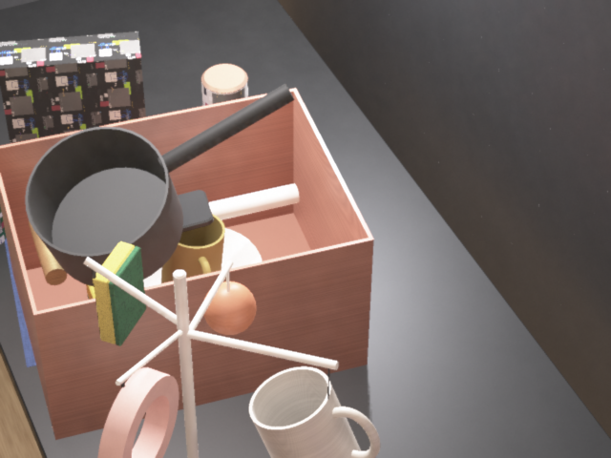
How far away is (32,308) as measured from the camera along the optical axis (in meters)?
1.655

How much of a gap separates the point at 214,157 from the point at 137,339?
343 mm

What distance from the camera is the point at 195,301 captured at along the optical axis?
1.714 m

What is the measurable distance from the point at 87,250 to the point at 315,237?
0.344 m

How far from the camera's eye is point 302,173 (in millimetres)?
1992

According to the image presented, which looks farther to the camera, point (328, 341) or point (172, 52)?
point (172, 52)

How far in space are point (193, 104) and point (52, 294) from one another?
439 mm

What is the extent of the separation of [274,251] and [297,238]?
0.041 meters

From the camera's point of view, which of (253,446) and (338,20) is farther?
(338,20)

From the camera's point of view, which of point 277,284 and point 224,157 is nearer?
point 277,284

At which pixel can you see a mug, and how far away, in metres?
(316, 431), 1.443 metres

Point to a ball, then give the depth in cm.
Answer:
(231, 309), 155.6 cm

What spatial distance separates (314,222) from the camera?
198.4 centimetres

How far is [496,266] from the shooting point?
2146 mm

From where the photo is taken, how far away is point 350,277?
69.68 inches

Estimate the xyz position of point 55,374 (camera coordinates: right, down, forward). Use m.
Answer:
(-0.289, 0.168, 1.722)

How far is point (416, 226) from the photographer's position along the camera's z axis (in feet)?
6.814

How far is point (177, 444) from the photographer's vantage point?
1795 millimetres

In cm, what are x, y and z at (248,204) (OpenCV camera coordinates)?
(-7.3, -3.1, 190.5)
